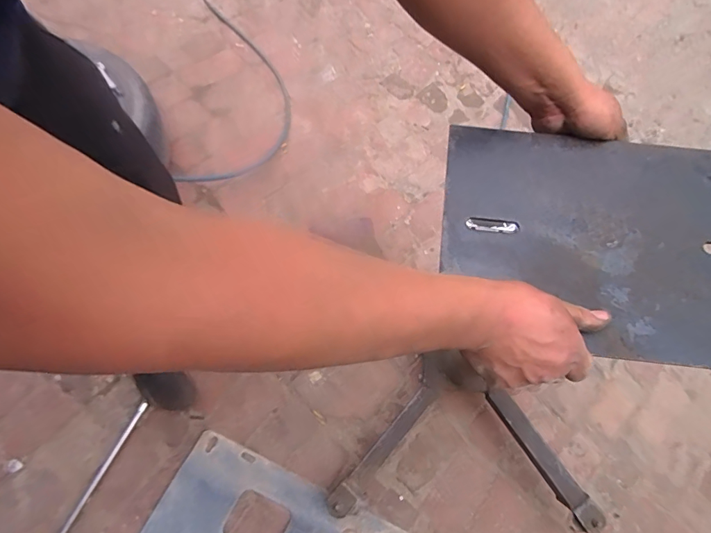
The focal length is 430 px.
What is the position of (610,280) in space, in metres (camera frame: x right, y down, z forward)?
(0.264, 0.015, 0.421)

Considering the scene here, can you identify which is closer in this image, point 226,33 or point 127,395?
point 127,395

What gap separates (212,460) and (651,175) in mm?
1086

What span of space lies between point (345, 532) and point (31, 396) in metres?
0.817

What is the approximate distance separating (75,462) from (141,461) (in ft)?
0.458

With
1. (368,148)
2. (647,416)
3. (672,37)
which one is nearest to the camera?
(647,416)

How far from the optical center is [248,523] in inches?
40.35

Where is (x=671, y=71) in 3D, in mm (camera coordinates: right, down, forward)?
(1497, -925, 1905)

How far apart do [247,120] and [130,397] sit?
0.966 meters

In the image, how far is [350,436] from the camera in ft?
3.758

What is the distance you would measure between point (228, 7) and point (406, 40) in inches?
28.74

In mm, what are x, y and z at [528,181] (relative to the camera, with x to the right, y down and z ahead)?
(200, -98, 478)

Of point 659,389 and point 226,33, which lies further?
point 226,33

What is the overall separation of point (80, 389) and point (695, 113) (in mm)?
2481

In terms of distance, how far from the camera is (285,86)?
5.359ft

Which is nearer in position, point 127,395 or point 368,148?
point 127,395

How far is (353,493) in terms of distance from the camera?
3.301ft

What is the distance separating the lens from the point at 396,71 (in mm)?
1767

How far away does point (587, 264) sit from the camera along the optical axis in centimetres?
43.2

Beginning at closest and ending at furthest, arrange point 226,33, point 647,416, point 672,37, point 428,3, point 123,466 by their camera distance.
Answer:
point 428,3 < point 123,466 < point 647,416 < point 226,33 < point 672,37

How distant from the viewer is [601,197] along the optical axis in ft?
1.501

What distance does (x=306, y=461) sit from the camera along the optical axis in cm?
110.0

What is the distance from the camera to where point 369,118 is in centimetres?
164.9
